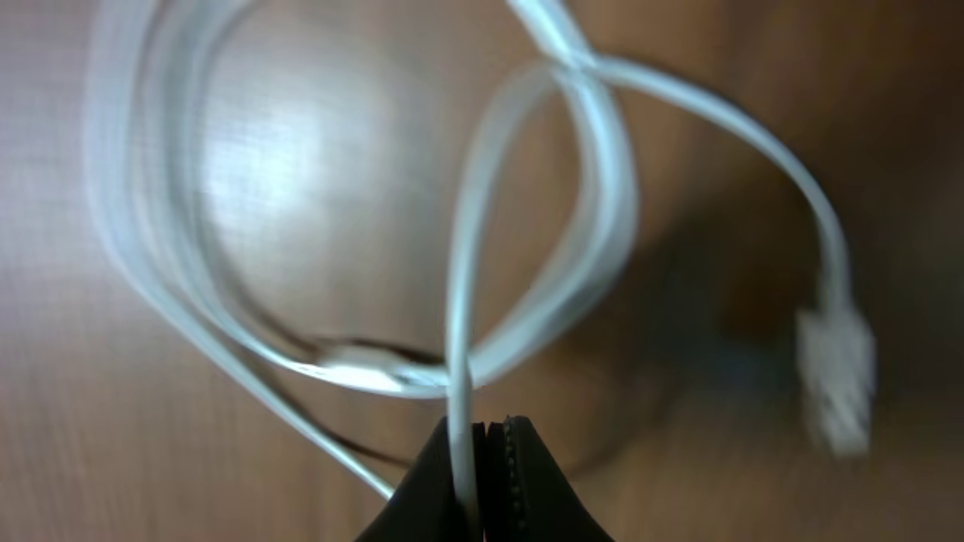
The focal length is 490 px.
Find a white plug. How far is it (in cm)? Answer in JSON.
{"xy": [835, 337], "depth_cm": 12.2}
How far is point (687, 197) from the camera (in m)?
0.111
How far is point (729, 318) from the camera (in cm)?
12.1
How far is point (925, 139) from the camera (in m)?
0.105
